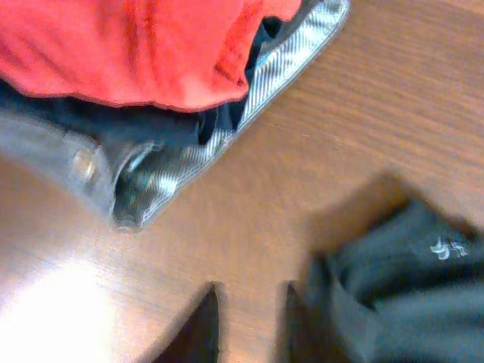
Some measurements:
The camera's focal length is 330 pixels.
How far in front of the end effector tip, along its axis, is the red garment near (111, 51)? [centimetres]
Answer:
Around 8.4 cm to go.
how much to nudge the hand left or right for the red garment near (111, 51)
[centimetres]
Answer:
Roughly 6.3 cm left for the red garment near (111, 51).
on the wrist cam picture how far up or down is the red garment near (111, 51) from where the fingers aim
[centimetres]
Answer:
Around 6.1 cm up, I think.
